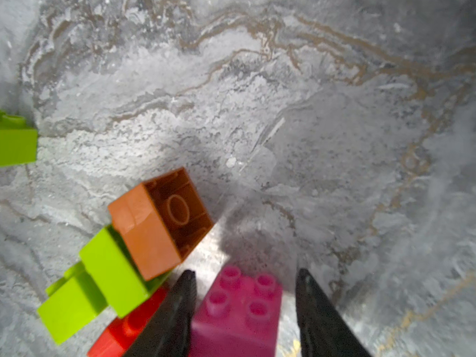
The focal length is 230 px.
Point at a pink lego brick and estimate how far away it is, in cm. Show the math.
Position in the image: (235, 321)
Edge pixels: (197, 311), (278, 321)
Apparent span = √((278 − 197)² + (321 − 311)²) = 82 px
Actual span ≈ 3.1 cm
Depth = focal length × actual span ÷ apparent span = 230 × 3.1 ÷ 82 = 8.7 cm
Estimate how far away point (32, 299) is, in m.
0.150
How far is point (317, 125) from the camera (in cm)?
9.4
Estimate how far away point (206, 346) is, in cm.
8.0
